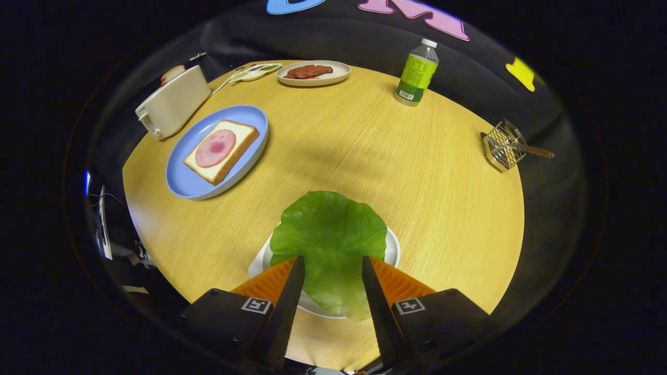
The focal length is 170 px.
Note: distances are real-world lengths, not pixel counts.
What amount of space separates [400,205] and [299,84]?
36.6 centimetres

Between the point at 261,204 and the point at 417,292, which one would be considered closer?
the point at 417,292

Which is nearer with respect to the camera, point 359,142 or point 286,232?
point 286,232

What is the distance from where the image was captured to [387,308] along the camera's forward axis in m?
0.07

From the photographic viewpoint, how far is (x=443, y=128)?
283 mm

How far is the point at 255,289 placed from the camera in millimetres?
84

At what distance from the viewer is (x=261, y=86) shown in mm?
337

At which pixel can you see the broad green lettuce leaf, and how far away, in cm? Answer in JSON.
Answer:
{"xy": [329, 234], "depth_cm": 15.6}

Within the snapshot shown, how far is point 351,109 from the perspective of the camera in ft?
0.95

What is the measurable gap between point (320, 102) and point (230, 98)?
0.27 metres

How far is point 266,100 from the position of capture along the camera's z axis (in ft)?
0.99

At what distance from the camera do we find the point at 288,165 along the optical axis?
0.23m

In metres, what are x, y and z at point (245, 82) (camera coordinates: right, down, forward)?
(-0.287, -0.400, 0.360)

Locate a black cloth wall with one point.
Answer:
[365, 36]

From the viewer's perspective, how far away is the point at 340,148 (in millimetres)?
245

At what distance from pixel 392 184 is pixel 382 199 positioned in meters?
0.03

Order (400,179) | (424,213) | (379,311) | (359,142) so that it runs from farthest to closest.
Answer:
(359,142) → (400,179) → (424,213) → (379,311)

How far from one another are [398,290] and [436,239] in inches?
5.33

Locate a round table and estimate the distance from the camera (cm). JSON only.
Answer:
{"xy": [417, 172], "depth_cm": 23.0}

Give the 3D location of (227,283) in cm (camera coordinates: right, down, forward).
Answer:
(-14.1, 13.1, 15.5)
